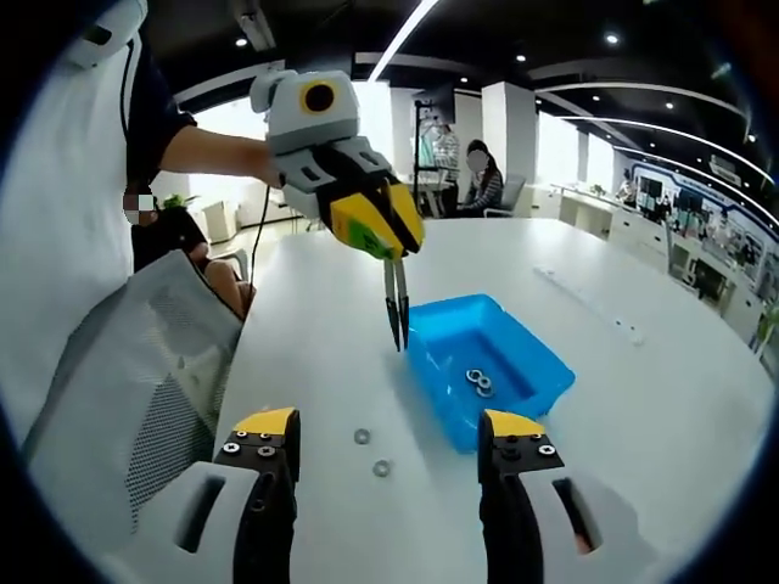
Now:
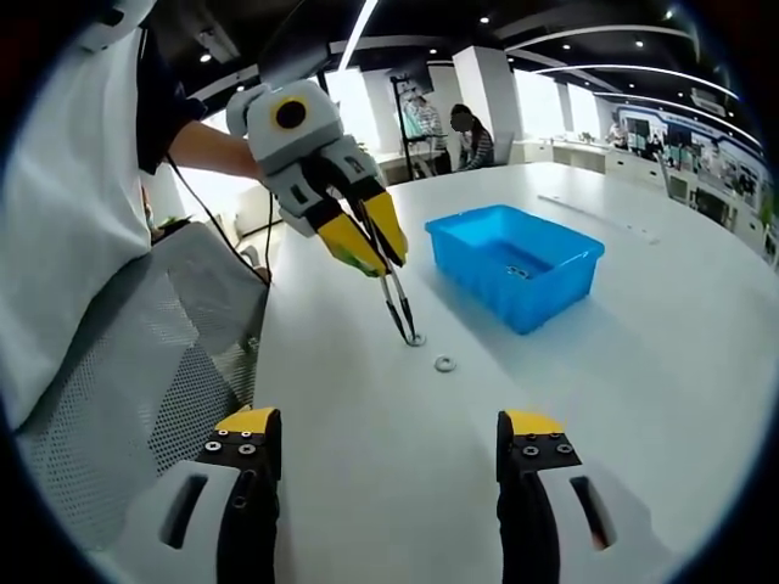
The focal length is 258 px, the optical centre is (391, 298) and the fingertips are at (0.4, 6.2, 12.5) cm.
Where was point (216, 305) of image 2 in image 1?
[187, 342]
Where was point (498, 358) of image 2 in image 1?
[432, 472]
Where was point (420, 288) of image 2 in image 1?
[379, 372]
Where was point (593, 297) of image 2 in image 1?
[552, 417]
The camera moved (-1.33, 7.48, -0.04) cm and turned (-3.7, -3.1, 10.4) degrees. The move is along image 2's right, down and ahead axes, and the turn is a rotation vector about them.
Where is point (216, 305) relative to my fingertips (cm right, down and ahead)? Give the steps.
Match in image 1: (187, 342)
Lens distortion: too large to triangulate
Depth ≈ 26.6 cm
Right of the camera ≈ -21.7 cm
Down from the camera ≈ 1.0 cm
From the fingertips = (right, down, depth) - fingertips = (-21.7, 1.0, 26.6) - (0.4, 6.2, 12.5) = (-22.1, -5.2, 14.1) cm
If I closed now, would that point be between the fingertips? no
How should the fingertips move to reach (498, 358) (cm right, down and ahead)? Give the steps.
Match in image 1: (432, 472)
Lens distortion: too large to triangulate
Depth ≈ 17.5 cm
Right of the camera ≈ 7.9 cm
Down from the camera ≈ 4.4 cm
From the fingertips = (right, down, depth) - fingertips = (7.9, 4.4, 17.5) - (0.4, 6.2, 12.5) = (7.5, -1.8, 5.0) cm
If I closed now, would that point be between the fingertips? no
